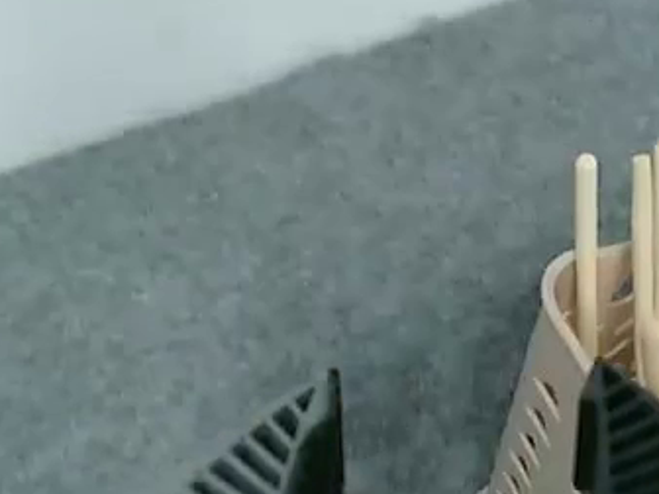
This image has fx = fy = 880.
| camera depth of the surface at x=285, y=181 | 47 cm. |
| the surface at x=16, y=363 distance to camera | 40 cm. |
| range the surface at x=216, y=322 to the surface at x=16, y=363 | 8 cm. |
| the surface at x=285, y=181 to the surface at x=607, y=216 straight line | 17 cm. |
